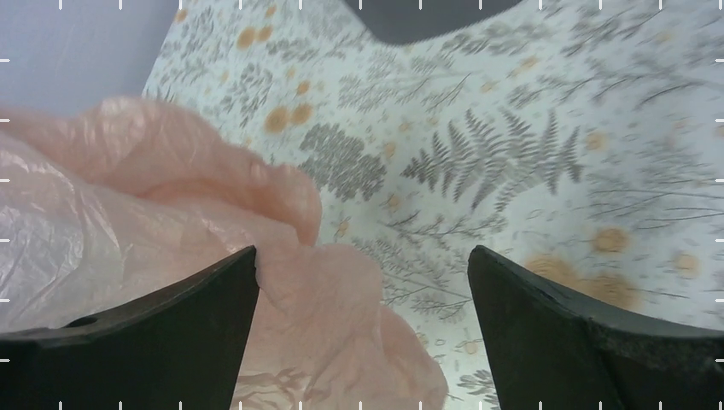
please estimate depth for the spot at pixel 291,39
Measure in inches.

20

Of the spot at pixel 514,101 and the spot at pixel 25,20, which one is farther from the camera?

spot at pixel 25,20

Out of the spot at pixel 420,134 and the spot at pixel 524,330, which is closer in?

spot at pixel 524,330

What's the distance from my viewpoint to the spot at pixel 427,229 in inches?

13

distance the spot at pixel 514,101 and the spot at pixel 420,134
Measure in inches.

4

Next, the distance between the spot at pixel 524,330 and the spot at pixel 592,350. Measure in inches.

1

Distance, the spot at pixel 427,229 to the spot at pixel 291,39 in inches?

13

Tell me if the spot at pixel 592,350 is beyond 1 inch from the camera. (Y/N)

Y

